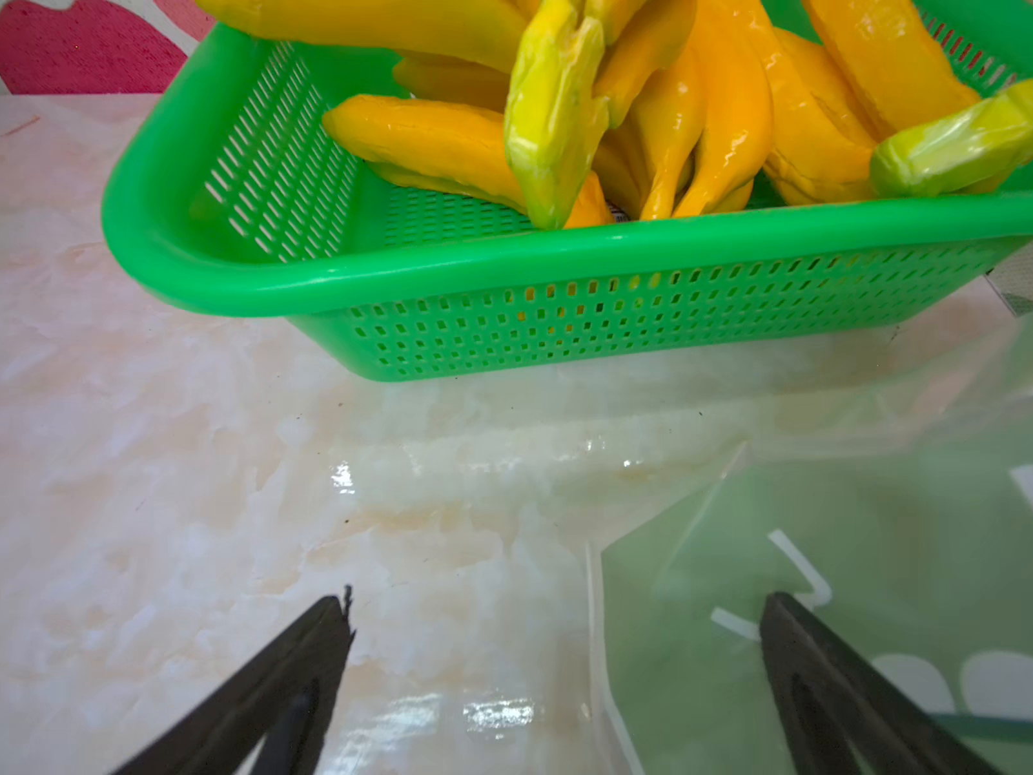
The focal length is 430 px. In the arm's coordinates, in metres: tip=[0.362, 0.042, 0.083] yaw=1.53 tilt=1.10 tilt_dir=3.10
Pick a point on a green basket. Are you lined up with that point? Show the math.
Green basket: pixel (596, 256)
Going straight down, the gripper lands at: (547, 660)
Gap right in the picture: about 0.012 m
Gap up in the picture: about 0.078 m
Picture right, in the arm's axes = (cos(yaw), sin(yaw)) = (cos(1.53), sin(1.53)) = (0.041, 0.999)
Picture up, in the arm's axes = (-sin(yaw), cos(yaw)) = (-0.999, 0.041)
Move = gap right * picture right + gap up * picture up = 0.012 * (0.041, 0.999) + 0.078 * (-0.999, 0.041) = (-0.077, 0.015) m
Target = tip + move = (0.362, 0.042) + (-0.077, 0.015) = (0.285, 0.057) m
Length of the move = sqrt((-0.077)^2 + 0.015^2) = 0.078 m
Lined up (within 0.02 m)? 0.078 >= 0.02, so no
